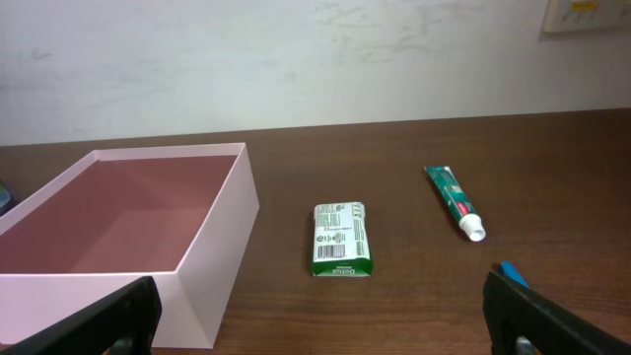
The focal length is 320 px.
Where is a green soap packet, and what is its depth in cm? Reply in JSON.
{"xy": [342, 259], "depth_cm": 29.0}
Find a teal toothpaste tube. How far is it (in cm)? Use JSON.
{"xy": [441, 176], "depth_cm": 41.2}
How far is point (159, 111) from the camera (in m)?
0.631
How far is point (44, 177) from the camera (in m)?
0.538
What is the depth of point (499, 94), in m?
0.569
